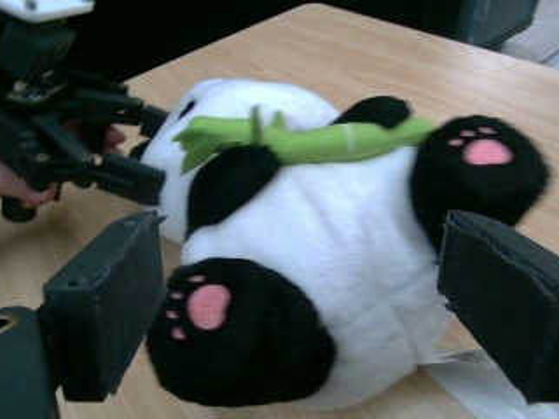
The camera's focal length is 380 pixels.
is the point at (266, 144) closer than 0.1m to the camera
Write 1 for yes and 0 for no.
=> 0
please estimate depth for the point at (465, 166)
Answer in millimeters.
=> 137mm, roughly.
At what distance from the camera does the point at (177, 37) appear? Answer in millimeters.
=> Depth: 665mm.
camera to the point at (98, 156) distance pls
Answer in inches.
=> I'd say 11.0in.
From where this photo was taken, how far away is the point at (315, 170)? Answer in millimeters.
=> The depth is 171mm.
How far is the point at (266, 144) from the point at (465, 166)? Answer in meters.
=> It comes to 0.083m.
